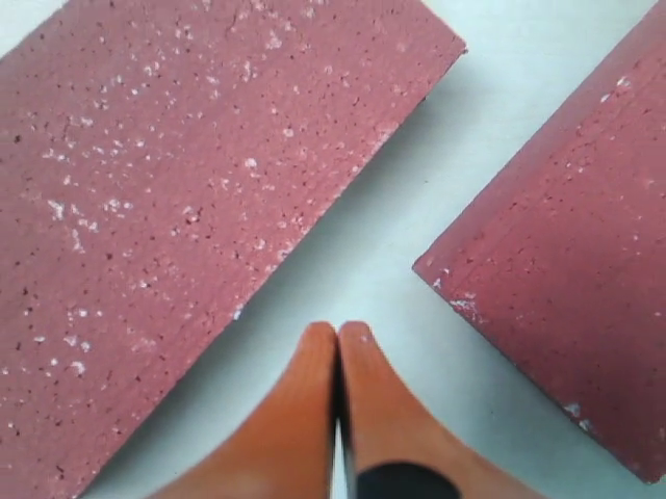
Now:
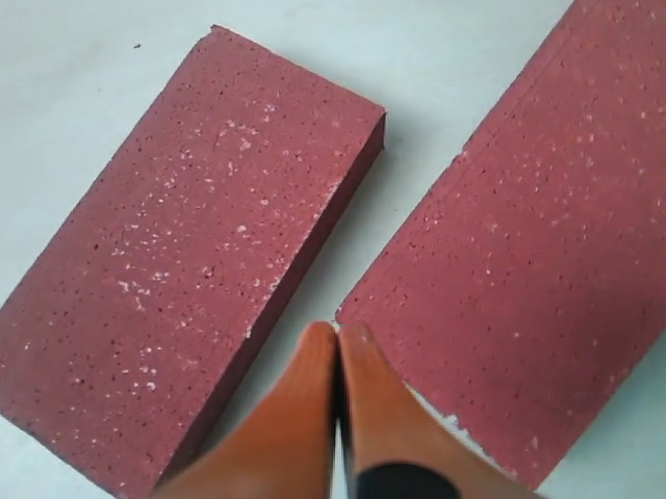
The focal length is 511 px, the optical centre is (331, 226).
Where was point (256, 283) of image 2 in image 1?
[259, 245]
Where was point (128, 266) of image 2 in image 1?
[67, 181]
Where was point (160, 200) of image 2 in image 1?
[134, 90]
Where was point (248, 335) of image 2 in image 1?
[236, 316]
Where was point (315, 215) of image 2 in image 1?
[355, 168]
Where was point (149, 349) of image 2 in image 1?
[83, 313]
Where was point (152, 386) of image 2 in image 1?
[80, 368]
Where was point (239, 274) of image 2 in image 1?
[237, 228]
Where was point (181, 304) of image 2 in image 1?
[144, 254]
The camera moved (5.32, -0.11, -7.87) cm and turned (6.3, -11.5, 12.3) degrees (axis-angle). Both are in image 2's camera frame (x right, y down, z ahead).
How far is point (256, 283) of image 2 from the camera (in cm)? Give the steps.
In image 1: (259, 245)
Lens distortion: small
Corrected for the turn = (259, 245) rotated by (-6.3, 11.5, -12.3) degrees = (373, 305)
Disparity in x = 373 - 256 = 117 px
Pixels from centre = 373 - 331 = 42 px
Depth = (focal length * move right - pixels from centre * move ahead) / disparity = (511 * 5.32 - 42 * (-7.87)) / 117 = (2718.52 - (-330.54)) / 117 = 3049.06 / 117 = 26.1 cm
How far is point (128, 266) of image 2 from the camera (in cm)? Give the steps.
In image 1: (67, 181)
Lens distortion: small
Corrected for the turn = (67, 181) rotated by (-6.3, 11.5, -12.3) degrees = (188, 281)
Disparity in x = 188 - 128 = 60 px
Pixels from centre = 188 - 331 = -143 px
Depth = (focal length * move right - pixels from centre * move ahead) / disparity = (511 * 5.32 - (-143) * (-7.87)) / 60 = (2718.52 - 1125.41) / 60 = 1593.11 / 60 = 26.6 cm
